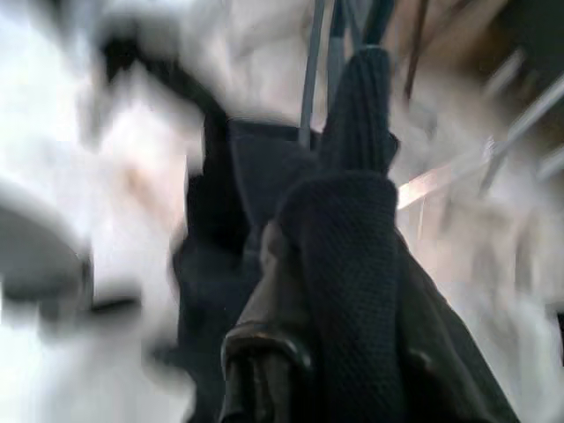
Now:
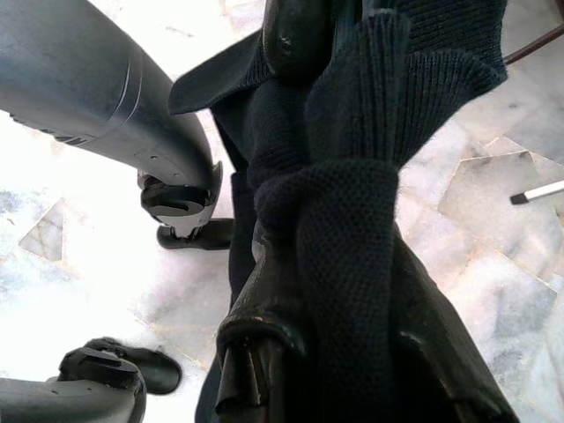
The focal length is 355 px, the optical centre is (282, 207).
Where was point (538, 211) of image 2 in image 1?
hidden
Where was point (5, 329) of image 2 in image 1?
out of view
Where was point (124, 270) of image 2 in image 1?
[4, 364]
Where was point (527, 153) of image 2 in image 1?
hidden
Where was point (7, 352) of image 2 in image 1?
out of view
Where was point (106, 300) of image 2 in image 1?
out of view
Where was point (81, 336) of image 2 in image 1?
out of view
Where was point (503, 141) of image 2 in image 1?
hidden
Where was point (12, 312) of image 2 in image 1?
out of view
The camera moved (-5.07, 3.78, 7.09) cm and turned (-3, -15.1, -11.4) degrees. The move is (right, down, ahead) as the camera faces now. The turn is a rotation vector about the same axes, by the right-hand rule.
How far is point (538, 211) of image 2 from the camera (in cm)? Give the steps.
Same point in image 1: hidden, so can't triangulate
Depth by eye ≈ 89.5 cm
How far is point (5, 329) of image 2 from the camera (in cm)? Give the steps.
Same point in image 1: out of view, so can't triangulate
Depth by eye ≈ 67.0 cm
